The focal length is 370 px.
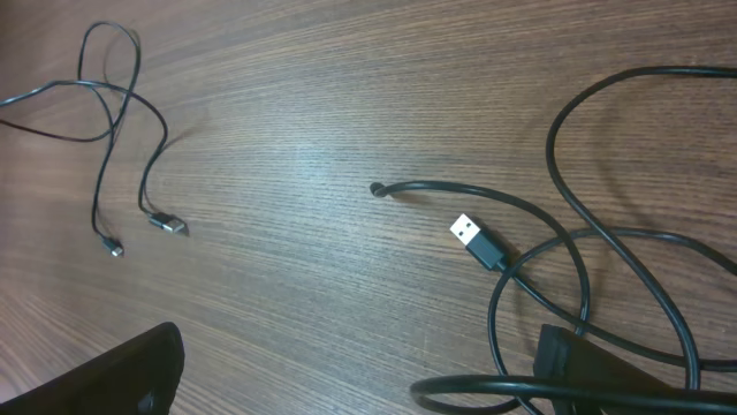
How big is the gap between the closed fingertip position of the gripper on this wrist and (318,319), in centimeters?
14.8

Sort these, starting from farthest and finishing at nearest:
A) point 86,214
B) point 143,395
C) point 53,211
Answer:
1. point 53,211
2. point 86,214
3. point 143,395

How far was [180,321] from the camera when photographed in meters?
0.304

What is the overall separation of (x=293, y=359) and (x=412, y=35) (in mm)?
217

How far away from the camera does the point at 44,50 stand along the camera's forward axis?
547 mm

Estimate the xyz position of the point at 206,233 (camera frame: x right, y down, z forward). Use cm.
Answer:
(-12.8, 2.2, 30.1)

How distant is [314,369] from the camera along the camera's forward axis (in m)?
0.232

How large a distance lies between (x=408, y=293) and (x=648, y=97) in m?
0.146

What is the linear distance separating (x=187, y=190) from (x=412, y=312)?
0.744 feet

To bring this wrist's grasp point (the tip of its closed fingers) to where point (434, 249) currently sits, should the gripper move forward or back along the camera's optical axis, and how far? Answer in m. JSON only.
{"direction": "forward", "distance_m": 0.108}

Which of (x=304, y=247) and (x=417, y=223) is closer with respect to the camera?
(x=417, y=223)

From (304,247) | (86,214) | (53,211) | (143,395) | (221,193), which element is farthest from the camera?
(53,211)

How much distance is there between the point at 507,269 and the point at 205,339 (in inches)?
9.06

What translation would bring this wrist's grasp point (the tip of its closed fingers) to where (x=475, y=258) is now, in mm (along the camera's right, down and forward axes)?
(57, -8, 96)

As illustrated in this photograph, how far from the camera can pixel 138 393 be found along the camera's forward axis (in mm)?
77

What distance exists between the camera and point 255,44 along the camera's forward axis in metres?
0.302

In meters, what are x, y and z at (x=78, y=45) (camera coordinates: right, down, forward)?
(-0.375, -0.211, 0.485)

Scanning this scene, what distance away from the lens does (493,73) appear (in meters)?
0.199

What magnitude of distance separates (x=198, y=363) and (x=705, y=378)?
0.989 ft

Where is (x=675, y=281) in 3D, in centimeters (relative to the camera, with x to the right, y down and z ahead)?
(12.6, 3.0, 14.9)

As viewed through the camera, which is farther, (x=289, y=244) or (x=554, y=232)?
(x=289, y=244)

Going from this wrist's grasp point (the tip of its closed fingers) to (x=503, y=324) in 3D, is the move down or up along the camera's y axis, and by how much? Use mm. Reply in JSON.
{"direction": "down", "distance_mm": 22}

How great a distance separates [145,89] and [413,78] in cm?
30.4

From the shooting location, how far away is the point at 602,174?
0.548 feet

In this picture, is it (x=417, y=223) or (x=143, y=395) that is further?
(x=417, y=223)

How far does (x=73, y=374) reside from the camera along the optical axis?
6.5 centimetres

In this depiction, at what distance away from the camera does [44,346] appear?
0.422m
